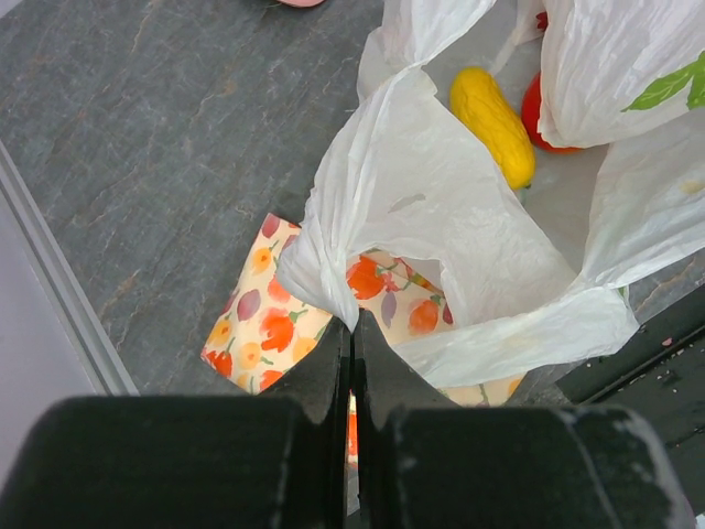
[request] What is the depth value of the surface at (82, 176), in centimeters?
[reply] It's about 48.7 cm away.
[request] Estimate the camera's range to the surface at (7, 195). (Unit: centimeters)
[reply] It's roughly 50.7 cm from the lens.
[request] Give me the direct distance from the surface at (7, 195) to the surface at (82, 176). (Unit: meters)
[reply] That's roughly 0.106 m.
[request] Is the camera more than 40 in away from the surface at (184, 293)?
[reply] no
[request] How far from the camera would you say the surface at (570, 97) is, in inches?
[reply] About 11.2 in.
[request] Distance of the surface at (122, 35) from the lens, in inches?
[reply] 19.5 in.
